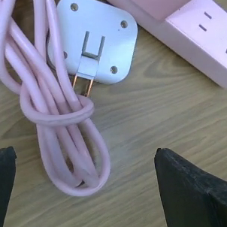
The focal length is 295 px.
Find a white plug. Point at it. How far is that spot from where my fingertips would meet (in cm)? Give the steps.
Where the fingertips would meet: at (85, 154), depth ≈ 14.9 cm
White plug: at (93, 39), depth ≈ 21.7 cm
Forward = object depth − fingertip depth = 21.7 − 14.9 = 6.8 cm
Right of the fingertips ≈ 0.3 cm
Down from the fingertips ≈ -7.7 cm
Distance = √(forward² + right² + down²) = √(6.8² + 0.3² + (-7.7)²) = 10.3 cm
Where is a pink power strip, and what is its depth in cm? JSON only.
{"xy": [219, 39], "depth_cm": 23.2}
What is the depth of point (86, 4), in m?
0.214
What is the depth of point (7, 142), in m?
0.218
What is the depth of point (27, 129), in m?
0.222
